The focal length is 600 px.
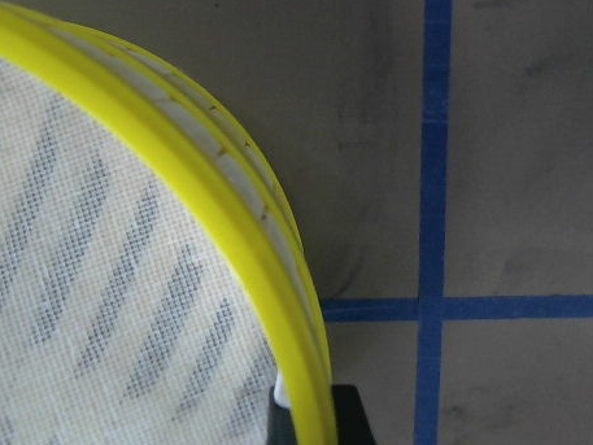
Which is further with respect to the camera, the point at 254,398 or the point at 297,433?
the point at 254,398

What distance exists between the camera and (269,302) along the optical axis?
111 millimetres

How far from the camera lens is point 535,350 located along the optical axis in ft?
0.84

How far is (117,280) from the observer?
148 millimetres

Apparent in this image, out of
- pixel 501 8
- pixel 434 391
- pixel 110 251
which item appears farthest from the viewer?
pixel 434 391

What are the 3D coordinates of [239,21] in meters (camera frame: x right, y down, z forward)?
(-0.021, -0.076, 0.222)

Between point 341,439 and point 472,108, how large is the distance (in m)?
0.15

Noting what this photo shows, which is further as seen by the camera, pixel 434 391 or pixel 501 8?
pixel 434 391

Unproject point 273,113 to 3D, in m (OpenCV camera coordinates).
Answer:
(-0.009, -0.042, 0.230)

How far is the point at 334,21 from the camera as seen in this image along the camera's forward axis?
0.730 feet

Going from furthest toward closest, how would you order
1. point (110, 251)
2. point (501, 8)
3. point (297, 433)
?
point (501, 8) > point (110, 251) > point (297, 433)

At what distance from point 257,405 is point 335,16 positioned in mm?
144

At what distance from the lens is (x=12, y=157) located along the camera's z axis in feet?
0.46

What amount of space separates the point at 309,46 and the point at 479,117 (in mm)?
71

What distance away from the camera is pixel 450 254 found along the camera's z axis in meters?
0.25

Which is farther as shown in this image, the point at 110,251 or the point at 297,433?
the point at 110,251

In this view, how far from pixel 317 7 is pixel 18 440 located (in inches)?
6.76

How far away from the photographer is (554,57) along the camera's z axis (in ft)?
0.75

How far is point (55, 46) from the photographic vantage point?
9.9cm

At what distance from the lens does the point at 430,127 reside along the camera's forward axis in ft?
0.76

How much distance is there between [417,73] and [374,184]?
4.6 centimetres

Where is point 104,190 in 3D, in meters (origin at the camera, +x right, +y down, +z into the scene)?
(-0.046, -0.008, 0.141)

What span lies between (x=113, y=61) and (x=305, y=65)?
12.2 centimetres
